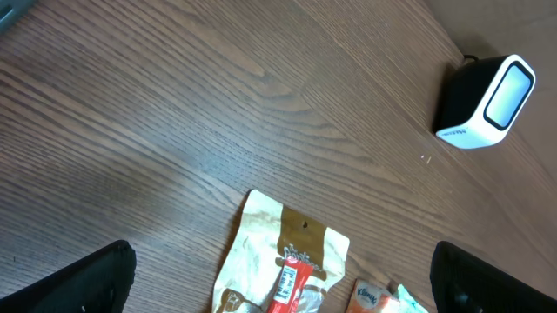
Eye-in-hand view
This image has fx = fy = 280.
What distance separates the point at (73, 46) from the camera?
a. 0.216 metres
b. 0.346 metres
Answer: a. 0.216 metres
What distance separates the point at (62, 103) from the camera?
a. 0.137 metres
b. 0.056 metres
c. 0.213 metres
d. 0.088 metres
Answer: c. 0.213 metres
What distance separates the point at (221, 158) from the camera?
a. 0.274 metres
b. 0.466 metres
Answer: a. 0.274 metres
What distance separates the point at (450, 188) from the camera?
a. 0.458 metres
b. 0.225 metres
Answer: a. 0.458 metres
What distance separates the point at (348, 203) from the camera?
a. 0.656 metres
b. 0.102 metres
c. 0.190 metres
d. 0.353 metres
Answer: d. 0.353 metres
